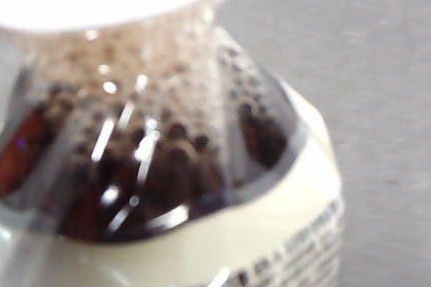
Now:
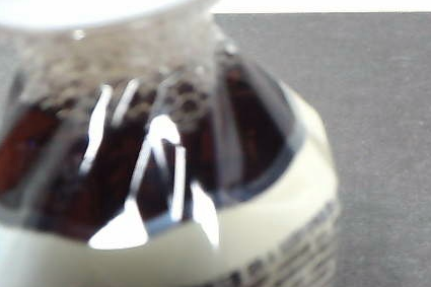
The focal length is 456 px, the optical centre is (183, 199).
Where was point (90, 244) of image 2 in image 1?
moved
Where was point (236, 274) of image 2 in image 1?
moved
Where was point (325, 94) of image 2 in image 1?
[280, 63]
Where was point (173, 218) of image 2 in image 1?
moved
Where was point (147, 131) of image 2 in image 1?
moved
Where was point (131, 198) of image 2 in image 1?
moved
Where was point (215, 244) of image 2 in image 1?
moved
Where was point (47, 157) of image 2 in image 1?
on the gripper
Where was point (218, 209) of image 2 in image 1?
moved
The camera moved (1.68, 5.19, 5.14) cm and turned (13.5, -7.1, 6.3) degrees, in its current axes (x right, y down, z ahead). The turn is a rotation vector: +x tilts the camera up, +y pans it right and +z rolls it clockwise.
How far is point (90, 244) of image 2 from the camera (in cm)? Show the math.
In image 1: it moved, so can't triangulate
Depth by eye ≈ 4.5 cm
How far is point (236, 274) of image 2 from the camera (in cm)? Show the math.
In image 1: it moved, so can't triangulate
Depth by eye ≈ 4.6 cm
